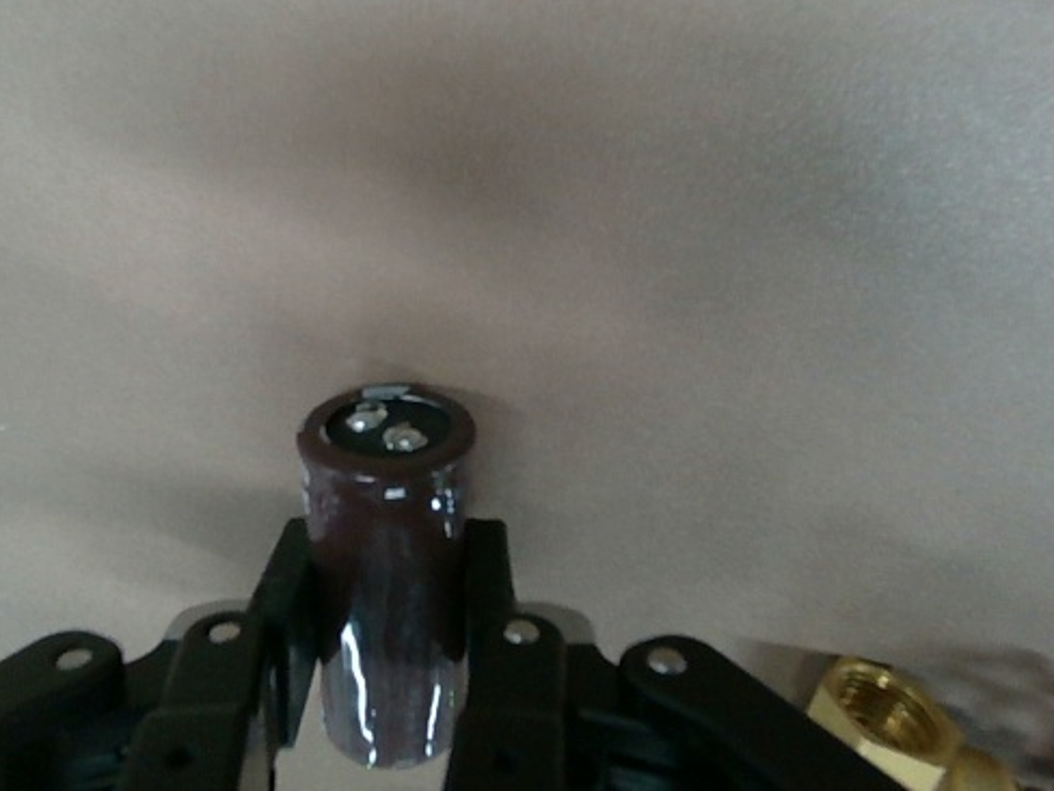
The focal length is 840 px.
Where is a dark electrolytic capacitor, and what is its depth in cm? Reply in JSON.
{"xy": [389, 478], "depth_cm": 12.7}
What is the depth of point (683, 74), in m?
0.137
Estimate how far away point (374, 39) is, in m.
0.136
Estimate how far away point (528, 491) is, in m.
0.164
